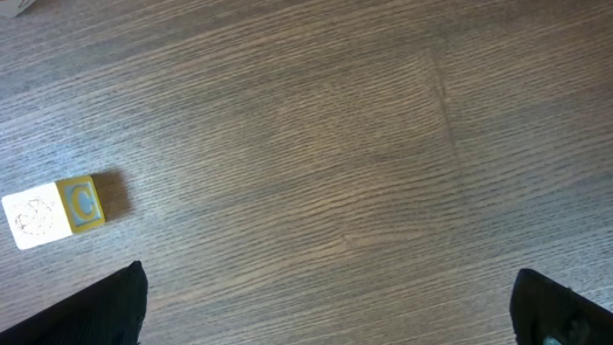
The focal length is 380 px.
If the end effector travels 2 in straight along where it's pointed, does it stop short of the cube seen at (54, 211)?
Yes
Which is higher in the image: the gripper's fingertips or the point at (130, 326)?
The gripper's fingertips
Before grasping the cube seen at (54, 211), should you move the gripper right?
No
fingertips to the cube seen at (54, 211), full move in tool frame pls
5.6 in to the left, 1.5 in down, 3.5 in forward
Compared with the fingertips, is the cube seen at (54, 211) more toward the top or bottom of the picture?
Top
